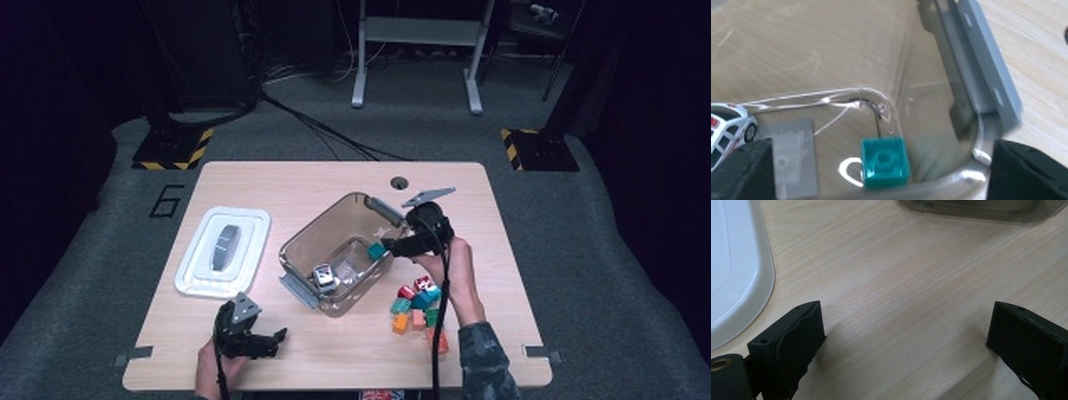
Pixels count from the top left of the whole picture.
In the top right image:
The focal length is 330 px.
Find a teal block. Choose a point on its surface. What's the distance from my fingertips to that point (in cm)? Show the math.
Where the fingertips would meet: pixel (878, 156), depth ≈ 11.2 cm
Teal block: pixel (884, 162), depth ≈ 23.2 cm
Ahead = object depth - fingertip depth = 23.2 - 11.2 = 12.0 cm
Right of the fingertips ≈ 1.3 cm
Down from the fingertips ≈ 1.1 cm
Distance = √(ahead² + right² + down²) = √(12.0² + 1.3² + 1.1²) = 12.1 cm
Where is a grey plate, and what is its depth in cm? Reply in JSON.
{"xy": [792, 159], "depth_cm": 26.8}
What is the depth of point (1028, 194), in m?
0.08
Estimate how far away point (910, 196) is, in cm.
12.2
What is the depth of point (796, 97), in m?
0.30
